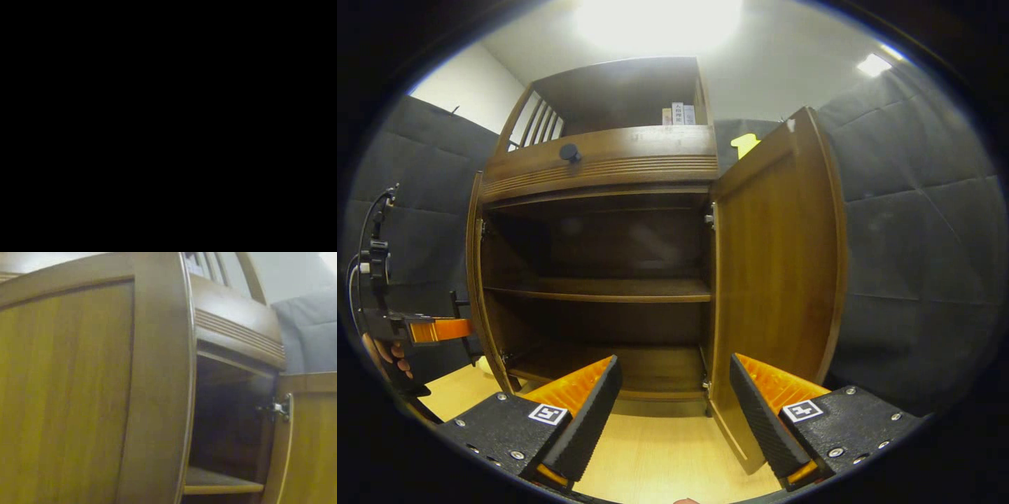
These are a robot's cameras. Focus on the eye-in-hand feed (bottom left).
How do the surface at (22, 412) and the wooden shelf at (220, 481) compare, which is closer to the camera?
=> The surface at (22, 412).
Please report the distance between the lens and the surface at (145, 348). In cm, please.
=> 16.3 centimeters.
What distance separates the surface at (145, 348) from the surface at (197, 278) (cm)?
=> 30.5 centimeters.
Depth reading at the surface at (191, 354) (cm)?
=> 15.3 centimeters.
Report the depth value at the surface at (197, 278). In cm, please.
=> 41.1 centimeters.
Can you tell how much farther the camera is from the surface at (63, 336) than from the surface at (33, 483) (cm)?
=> 2.6 centimeters.
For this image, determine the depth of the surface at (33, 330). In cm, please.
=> 18.0 centimeters.
